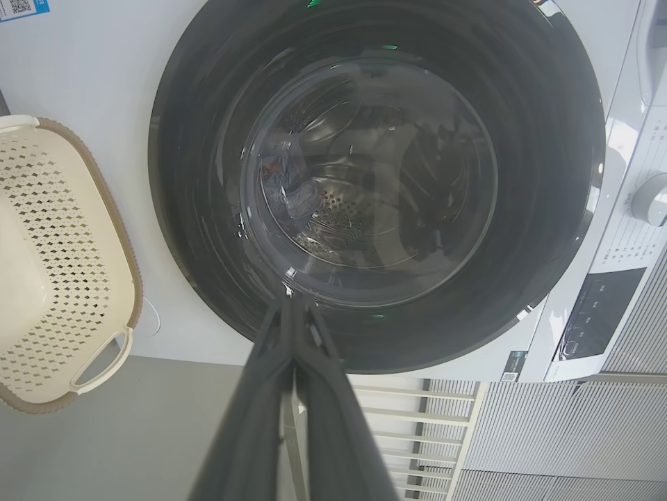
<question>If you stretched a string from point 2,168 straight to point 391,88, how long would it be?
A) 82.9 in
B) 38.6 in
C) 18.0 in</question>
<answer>C</answer>
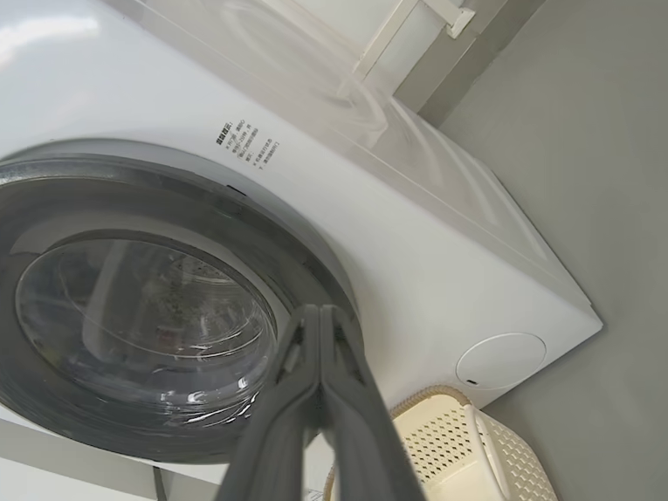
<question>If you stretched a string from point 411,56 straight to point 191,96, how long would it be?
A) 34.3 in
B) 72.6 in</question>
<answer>A</answer>
